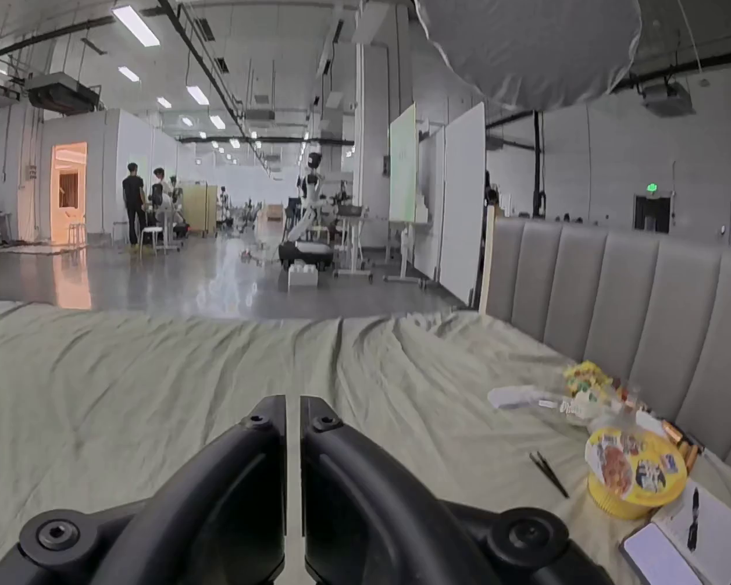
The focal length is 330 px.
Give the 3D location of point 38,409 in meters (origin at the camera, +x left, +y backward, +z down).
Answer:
(0.542, -0.351, 0.228)

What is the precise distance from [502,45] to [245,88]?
818.7 centimetres

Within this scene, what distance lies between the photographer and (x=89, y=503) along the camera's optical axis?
24.8 cm

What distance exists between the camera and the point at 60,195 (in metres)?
4.902

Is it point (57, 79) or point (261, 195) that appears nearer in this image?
point (57, 79)

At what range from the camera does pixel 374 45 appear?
5225 mm

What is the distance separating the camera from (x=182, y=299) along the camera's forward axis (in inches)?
108.64

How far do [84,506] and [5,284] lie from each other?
169.07 inches

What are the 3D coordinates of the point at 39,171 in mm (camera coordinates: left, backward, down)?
(7157, -4458, -2609)

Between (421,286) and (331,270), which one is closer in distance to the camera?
(421,286)

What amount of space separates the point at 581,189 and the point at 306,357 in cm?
879.2

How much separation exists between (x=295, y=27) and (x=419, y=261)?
18.173 feet

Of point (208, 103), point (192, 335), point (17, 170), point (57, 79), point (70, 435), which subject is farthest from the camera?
point (208, 103)

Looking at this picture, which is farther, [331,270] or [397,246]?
[397,246]

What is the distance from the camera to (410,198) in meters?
3.814

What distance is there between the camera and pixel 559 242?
0.826 metres

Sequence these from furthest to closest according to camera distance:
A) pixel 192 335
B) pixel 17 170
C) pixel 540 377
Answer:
1. pixel 17 170
2. pixel 192 335
3. pixel 540 377

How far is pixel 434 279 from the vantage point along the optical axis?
3718mm

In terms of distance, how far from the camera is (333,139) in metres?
7.075

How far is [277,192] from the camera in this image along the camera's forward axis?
23.666ft

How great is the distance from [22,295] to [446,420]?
384.4cm

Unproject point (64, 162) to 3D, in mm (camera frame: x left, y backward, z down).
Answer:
(6540, -4746, -2807)

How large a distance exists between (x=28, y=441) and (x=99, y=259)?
17.148ft
